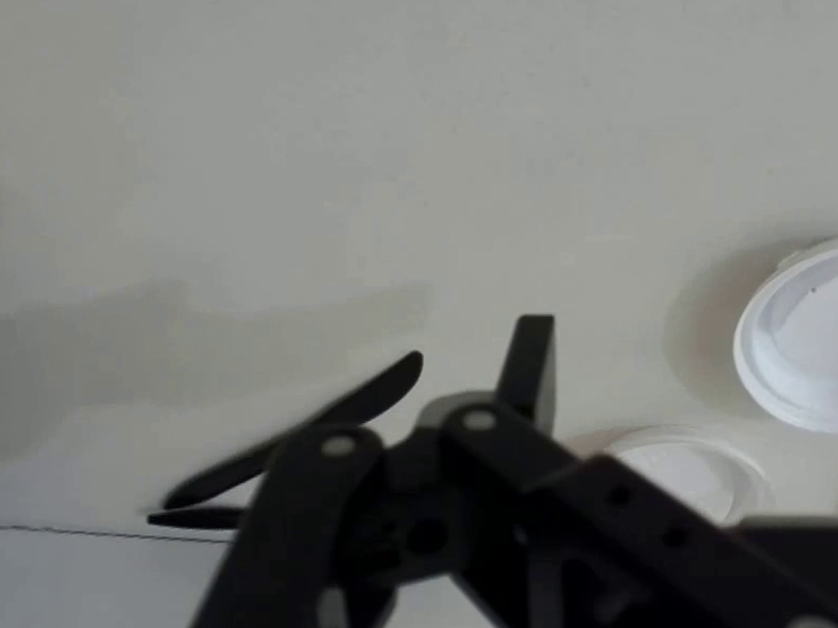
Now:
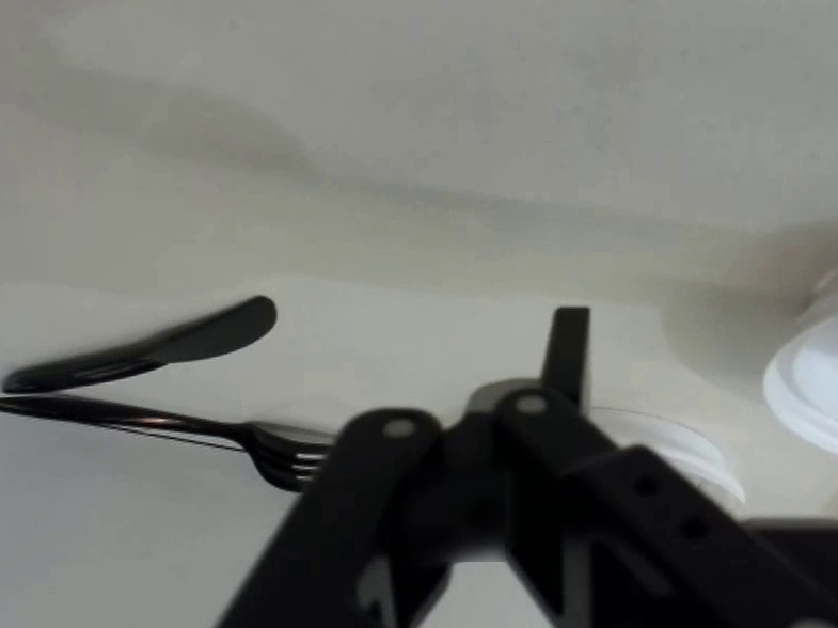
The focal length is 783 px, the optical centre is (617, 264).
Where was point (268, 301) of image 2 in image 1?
[418, 354]
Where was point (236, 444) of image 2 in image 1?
hidden
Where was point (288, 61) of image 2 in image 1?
[479, 153]
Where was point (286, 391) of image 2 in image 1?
hidden
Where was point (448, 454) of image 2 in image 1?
on the gripper
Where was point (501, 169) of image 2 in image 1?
[595, 211]
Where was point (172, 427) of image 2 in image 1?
hidden
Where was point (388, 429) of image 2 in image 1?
on the gripper
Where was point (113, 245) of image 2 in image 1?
[318, 321]
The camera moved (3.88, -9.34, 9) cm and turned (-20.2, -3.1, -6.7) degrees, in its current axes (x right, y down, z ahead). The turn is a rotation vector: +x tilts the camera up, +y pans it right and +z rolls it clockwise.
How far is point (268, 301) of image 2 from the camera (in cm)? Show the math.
In image 1: (418, 354)
Lens distortion: small
Without the rotation = (418, 354) rotated by (20.2, 3.1, 6.7) degrees = (465, 53)
Shift in y = 53 − 301 = -248 px
Pixels from centre = 53 − 264 = -211 px
Depth = (focal length × move down − pixels from centre × move ahead) / shift = (783 × (-9.34) − (-211) × 9) / (-248) = (-7313.22 − (-1899)) / (-248) = -5414.22 / (-248) = 21.8 cm
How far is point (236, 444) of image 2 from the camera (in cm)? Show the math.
In image 1: hidden, so can't triangulate
Depth by eye ≈ 31.5 cm
